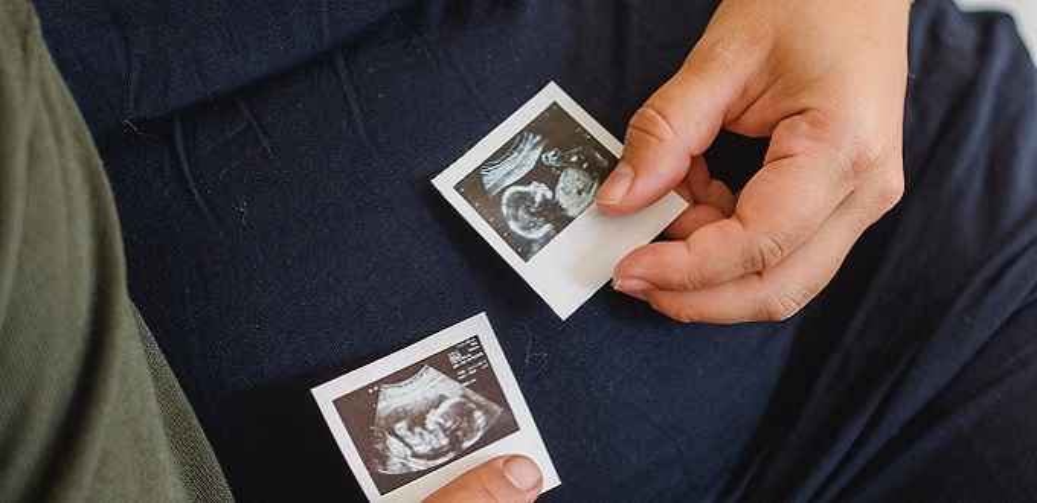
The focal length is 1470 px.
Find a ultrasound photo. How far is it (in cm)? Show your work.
Pixel: (427, 415)
Endpoints: (357, 447), (497, 381)
Size in pixels = sqrt((497 - 357)^2 + (447 - 381)^2) = 155 px
True size: about 5.1 cm
Depth = focal length * true size / size in pixels = 1470 * 5.1 / 155 = 48.4 cm
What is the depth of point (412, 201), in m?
0.490
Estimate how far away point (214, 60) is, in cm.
48.0
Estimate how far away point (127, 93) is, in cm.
47.0
